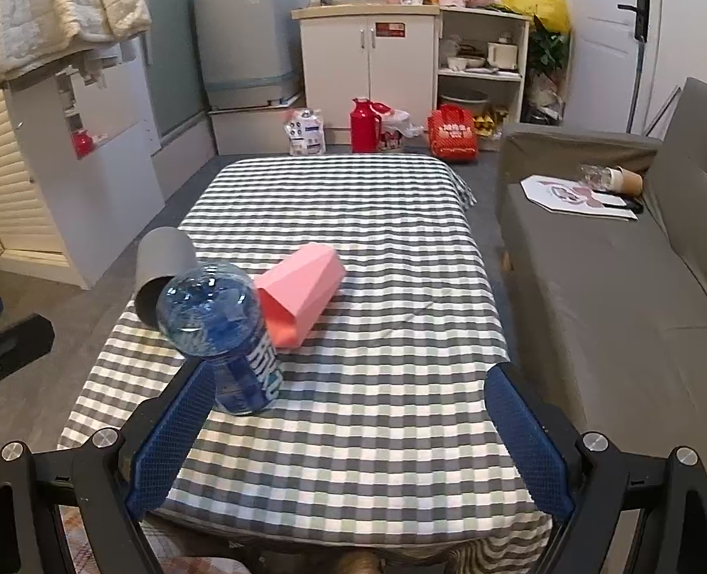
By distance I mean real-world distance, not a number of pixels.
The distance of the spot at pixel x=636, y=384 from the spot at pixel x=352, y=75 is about 184.3 centimetres.
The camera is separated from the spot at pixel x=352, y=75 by 171.2 centimetres.
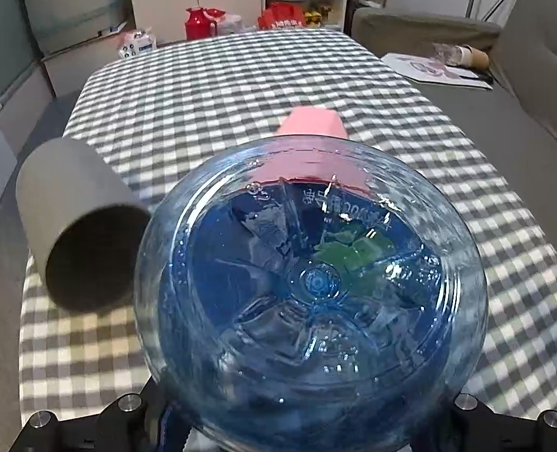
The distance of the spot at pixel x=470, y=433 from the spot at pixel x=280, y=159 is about 9.1 centimetres.
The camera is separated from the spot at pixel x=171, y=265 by 7.7 centimetres.
